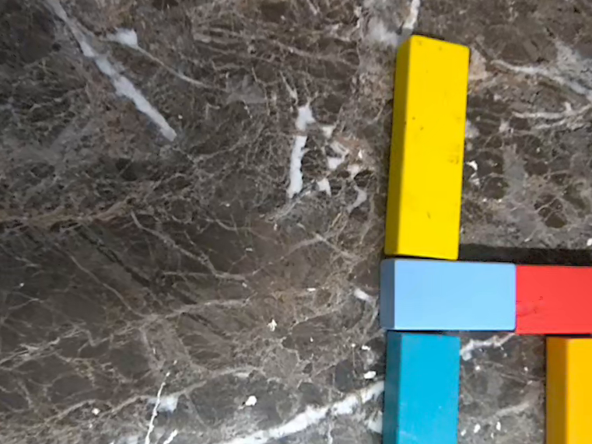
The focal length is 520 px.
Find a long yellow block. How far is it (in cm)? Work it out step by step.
Location: (424, 211)
Edge pixels: (421, 256), (434, 39)
Span in pixels = √((434 - 421)² + (256 - 39)²) = 217 px
Actual span ≈ 9.0 cm
Depth = focal length · actual span / span in pixels = 520 · 9.0 / 217 = 21.6 cm
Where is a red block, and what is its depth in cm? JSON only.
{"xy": [569, 302], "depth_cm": 24.4}
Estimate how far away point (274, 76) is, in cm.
22.8
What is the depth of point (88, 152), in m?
0.208
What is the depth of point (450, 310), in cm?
22.9
